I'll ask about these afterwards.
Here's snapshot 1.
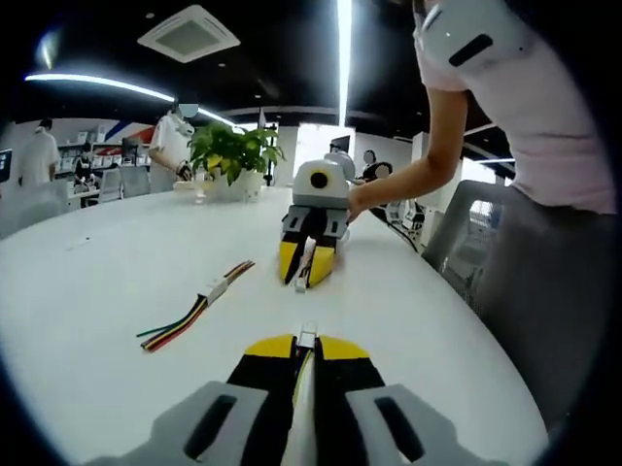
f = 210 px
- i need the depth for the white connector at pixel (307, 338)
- roughly 118 mm
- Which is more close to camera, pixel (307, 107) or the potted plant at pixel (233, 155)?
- the potted plant at pixel (233, 155)
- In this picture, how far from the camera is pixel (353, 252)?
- roughly 319 mm
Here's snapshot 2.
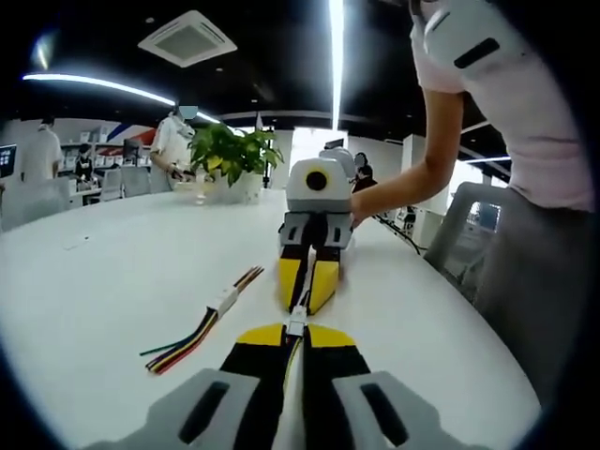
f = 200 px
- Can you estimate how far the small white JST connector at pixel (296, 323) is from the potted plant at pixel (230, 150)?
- roughly 646 mm
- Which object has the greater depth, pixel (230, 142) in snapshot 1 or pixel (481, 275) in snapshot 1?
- pixel (230, 142) in snapshot 1
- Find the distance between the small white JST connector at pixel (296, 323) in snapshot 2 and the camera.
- roughly 124 mm
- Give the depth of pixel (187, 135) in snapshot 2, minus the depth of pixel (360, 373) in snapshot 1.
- 1131 mm
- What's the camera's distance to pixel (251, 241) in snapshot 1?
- roughly 321 mm
